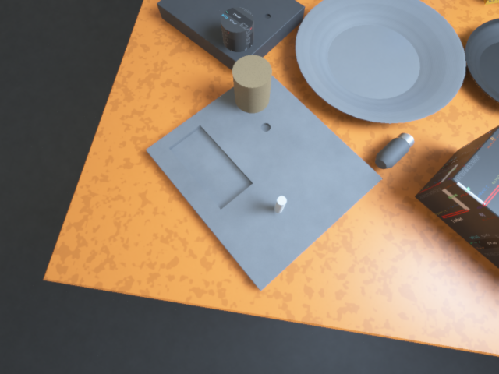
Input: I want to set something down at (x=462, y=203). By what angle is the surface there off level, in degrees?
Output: 90
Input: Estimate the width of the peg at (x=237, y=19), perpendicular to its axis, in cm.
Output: 3.9
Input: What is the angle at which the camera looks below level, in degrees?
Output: 72
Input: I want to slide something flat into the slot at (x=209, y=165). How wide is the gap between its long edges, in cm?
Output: 4.6
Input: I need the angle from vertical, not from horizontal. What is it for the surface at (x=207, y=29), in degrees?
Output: 90
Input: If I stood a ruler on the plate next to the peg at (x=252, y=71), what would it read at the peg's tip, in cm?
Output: 4.7
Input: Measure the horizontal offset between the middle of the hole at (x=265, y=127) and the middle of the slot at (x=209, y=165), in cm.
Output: 8.0
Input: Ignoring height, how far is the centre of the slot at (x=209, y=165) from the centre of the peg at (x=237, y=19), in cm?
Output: 16.8
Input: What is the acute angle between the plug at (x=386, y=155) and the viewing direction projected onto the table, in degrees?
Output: 50
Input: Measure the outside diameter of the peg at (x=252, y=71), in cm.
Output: 4.2
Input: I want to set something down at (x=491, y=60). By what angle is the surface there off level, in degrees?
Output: 0
